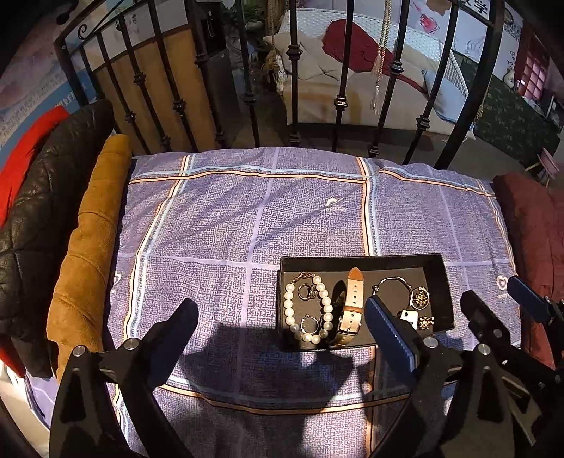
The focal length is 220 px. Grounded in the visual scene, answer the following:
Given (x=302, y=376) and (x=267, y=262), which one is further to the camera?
(x=267, y=262)

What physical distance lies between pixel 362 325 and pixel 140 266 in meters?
0.293

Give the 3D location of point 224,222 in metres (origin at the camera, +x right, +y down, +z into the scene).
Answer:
(-0.076, -0.019, 0.280)

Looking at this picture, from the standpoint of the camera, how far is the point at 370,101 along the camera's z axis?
78.6 cm

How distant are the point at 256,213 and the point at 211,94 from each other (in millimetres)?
430

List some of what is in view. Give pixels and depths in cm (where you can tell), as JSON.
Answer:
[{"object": "silver bangle", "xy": [395, 282]}, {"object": "black tray", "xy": [360, 262], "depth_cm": 22.6}, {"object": "black jacket", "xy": [38, 212]}, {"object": "white earring card", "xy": [410, 316]}, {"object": "tan-and-white watch strap", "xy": [352, 299], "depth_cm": 18.1}, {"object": "brown bolster", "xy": [89, 247]}]

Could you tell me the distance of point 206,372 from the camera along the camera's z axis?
0.190 metres

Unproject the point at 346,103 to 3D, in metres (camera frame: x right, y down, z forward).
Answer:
(0.157, -0.325, 0.437)

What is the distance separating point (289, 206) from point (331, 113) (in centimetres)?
79.5

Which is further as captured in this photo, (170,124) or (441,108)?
(441,108)

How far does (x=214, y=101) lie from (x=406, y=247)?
0.579 meters

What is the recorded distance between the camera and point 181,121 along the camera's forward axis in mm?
560

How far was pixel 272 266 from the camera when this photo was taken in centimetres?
25.6

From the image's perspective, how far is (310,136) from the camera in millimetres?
1142

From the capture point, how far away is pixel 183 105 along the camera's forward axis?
1.632 feet

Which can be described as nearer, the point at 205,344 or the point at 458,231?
the point at 205,344

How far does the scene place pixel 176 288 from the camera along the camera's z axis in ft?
0.776

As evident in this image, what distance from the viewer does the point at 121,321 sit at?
21.3cm
